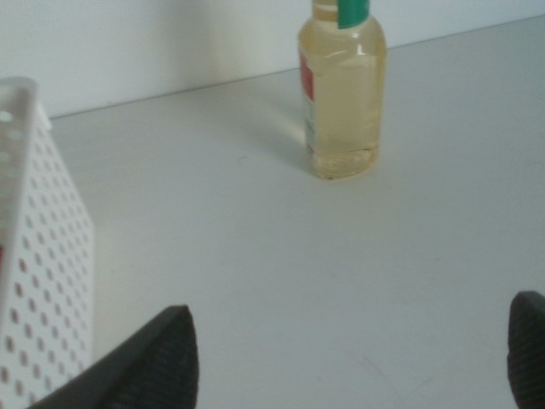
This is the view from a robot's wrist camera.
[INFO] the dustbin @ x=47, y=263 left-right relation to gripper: left
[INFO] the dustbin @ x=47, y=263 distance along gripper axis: 17.1 cm
